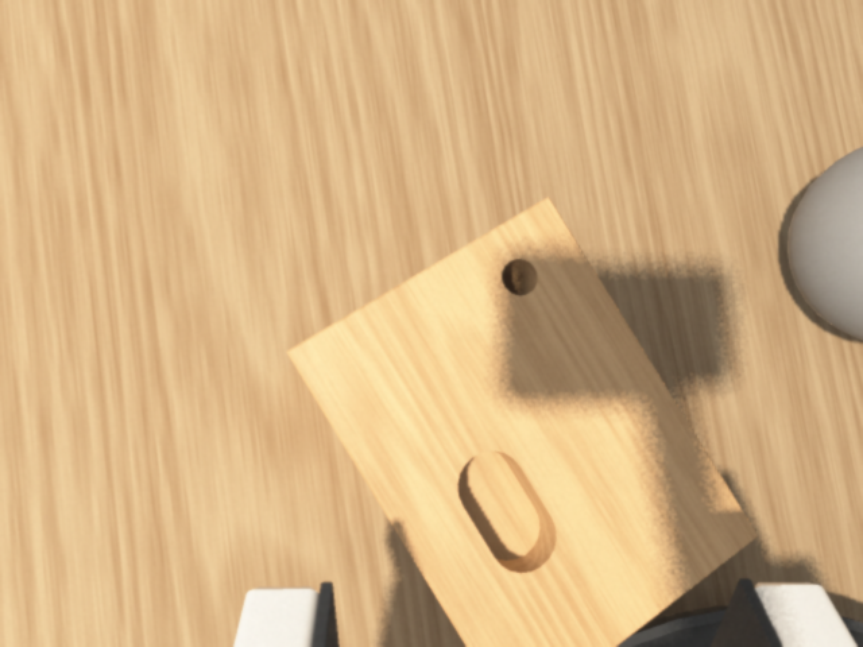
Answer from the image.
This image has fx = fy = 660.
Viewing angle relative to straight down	11 degrees
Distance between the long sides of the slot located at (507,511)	18 millimetres
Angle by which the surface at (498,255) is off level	0 degrees
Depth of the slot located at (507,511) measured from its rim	13 millimetres
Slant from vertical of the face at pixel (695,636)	60 degrees
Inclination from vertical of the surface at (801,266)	16 degrees
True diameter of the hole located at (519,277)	10 millimetres
